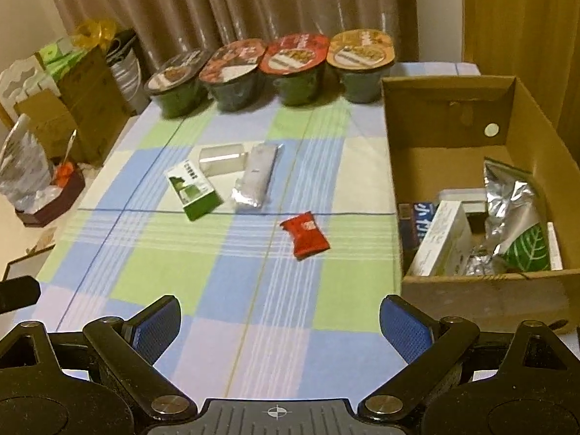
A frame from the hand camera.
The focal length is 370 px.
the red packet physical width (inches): 1.6
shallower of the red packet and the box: box
